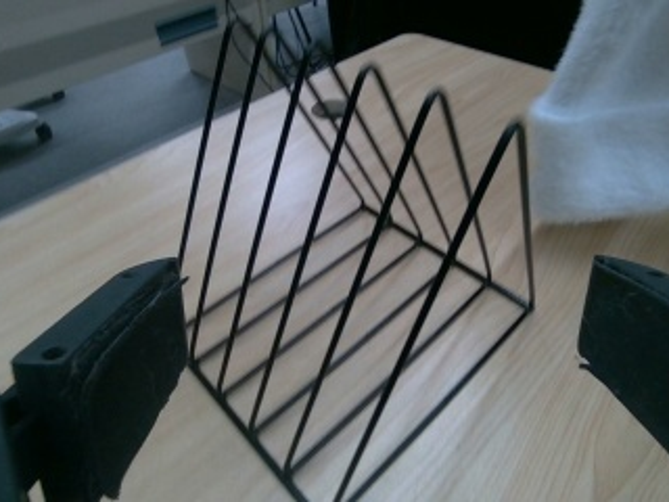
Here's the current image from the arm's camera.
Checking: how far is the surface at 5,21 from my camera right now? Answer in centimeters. 106.3 cm or so.
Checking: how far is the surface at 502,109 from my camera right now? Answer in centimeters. 50.6 cm or so.
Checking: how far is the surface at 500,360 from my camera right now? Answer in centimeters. 28.1 cm or so.
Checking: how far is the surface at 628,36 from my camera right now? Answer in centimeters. 26.8 cm or so.
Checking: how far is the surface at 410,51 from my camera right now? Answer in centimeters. 62.8 cm or so.
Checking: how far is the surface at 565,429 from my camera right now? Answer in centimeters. 24.8 cm or so.
